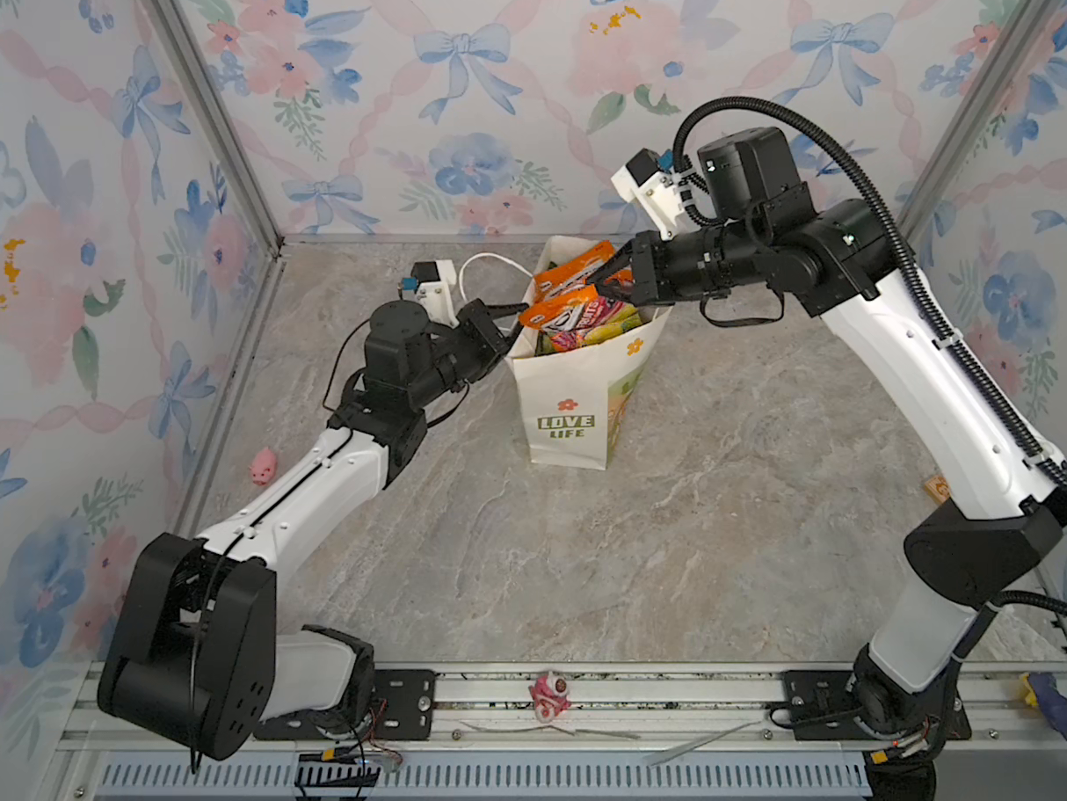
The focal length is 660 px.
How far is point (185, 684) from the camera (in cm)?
42.5
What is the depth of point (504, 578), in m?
0.847
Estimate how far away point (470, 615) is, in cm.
82.0
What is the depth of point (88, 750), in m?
0.726
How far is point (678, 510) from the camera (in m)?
0.907
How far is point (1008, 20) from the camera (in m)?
0.940
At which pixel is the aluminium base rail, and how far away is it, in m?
(634, 732), 0.740 m
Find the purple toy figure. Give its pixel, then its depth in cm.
(1042, 693), 74.8 cm
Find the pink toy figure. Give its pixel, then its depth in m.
(548, 693), 0.720 m
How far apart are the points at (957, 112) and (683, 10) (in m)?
0.488
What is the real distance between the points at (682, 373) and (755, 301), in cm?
21.4
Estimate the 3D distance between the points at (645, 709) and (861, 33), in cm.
95.9
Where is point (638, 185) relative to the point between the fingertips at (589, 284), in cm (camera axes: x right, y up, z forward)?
4.3, 9.1, -5.5
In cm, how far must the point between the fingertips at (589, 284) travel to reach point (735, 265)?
16.5
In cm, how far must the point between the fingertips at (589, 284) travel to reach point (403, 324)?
19.0
